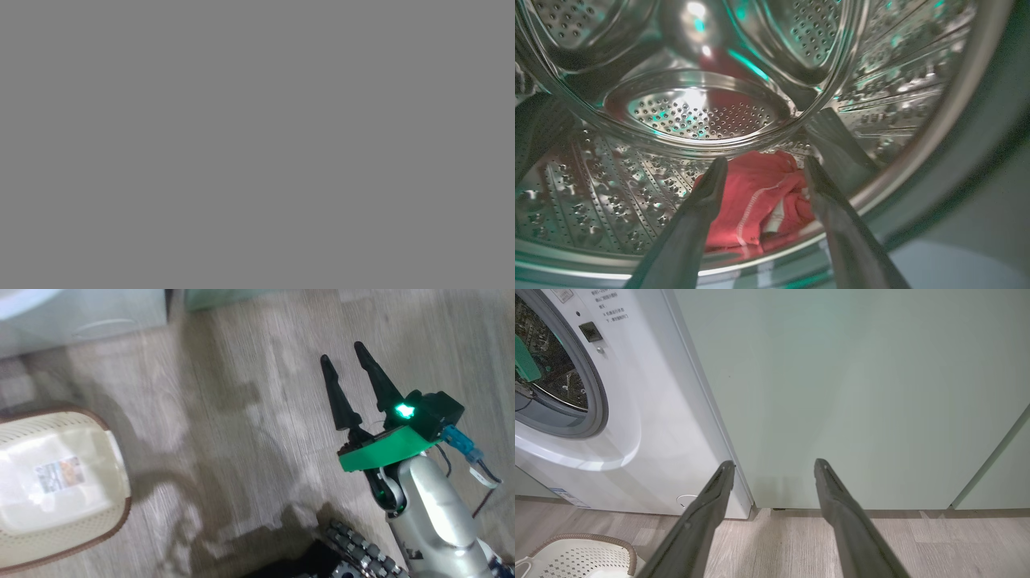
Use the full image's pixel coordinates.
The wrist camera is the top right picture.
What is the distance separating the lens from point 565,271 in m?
0.148

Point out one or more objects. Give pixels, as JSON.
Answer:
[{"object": "clothes", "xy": [756, 200]}, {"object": "washing machine", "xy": [595, 192]}]
